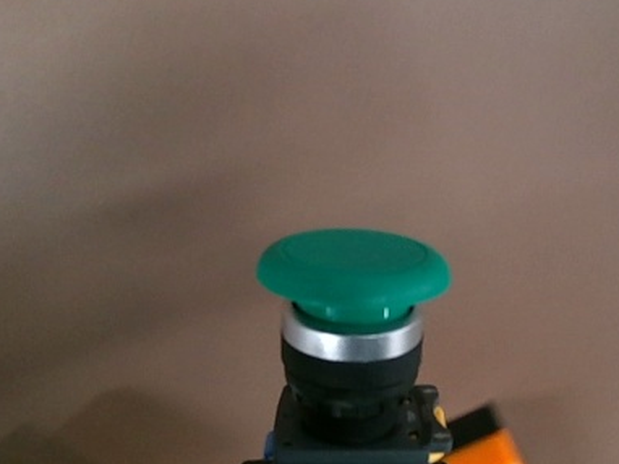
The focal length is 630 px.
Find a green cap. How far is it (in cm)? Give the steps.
Position in the image: (352, 271)
Opposite edges: (259, 262), (446, 291)
Size in pixels = √((446 − 259)² + (291 − 262)²) = 189 px
True size ≈ 3.7 cm
Depth = focal length × true size ÷ size in pixels = 630 × 3.7 ÷ 189 = 12.3 cm
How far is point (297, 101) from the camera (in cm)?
33.6
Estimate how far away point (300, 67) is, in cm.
32.9
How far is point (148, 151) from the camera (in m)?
0.341
